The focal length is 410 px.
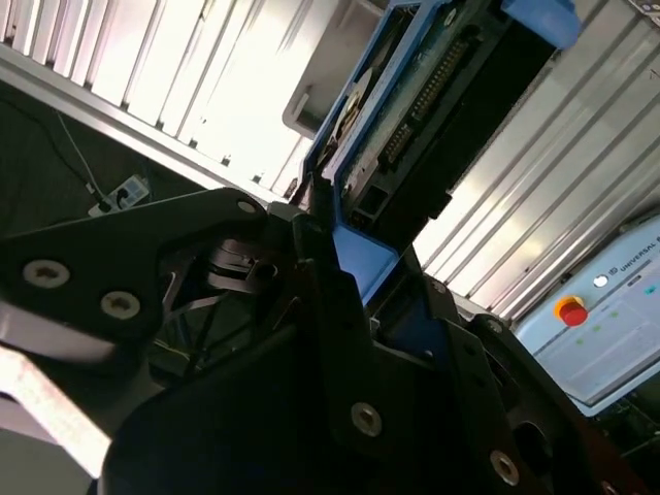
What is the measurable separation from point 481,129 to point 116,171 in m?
1.44

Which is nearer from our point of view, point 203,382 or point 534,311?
point 203,382

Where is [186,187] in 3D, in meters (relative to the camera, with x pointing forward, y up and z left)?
(1.353, 0.194, 0.470)

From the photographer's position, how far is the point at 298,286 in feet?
0.30

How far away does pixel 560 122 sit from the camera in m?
0.44

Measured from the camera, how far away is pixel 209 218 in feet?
0.32

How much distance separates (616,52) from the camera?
0.41m

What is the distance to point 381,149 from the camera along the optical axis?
0.12 metres

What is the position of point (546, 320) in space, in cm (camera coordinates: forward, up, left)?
(52.2, -9.6, -28.0)

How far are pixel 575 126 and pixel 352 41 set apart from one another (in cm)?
26.2

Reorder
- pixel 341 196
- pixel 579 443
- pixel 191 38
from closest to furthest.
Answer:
pixel 579 443 → pixel 341 196 → pixel 191 38

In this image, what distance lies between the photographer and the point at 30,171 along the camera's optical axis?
133.9 centimetres

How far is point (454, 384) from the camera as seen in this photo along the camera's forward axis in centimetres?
8.2

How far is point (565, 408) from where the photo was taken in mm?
97

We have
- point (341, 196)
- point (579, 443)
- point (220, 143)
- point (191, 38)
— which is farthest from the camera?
point (220, 143)

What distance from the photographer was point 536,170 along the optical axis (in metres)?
0.47

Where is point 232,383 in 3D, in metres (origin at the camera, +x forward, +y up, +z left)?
(0.067, -0.023, 0.016)

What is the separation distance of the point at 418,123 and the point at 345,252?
4.2 cm

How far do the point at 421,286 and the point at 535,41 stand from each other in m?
0.07

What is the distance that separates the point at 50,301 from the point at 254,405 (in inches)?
1.37

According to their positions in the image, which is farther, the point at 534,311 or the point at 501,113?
the point at 534,311

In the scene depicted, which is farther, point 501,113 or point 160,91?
point 160,91

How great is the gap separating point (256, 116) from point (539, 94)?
0.991 ft
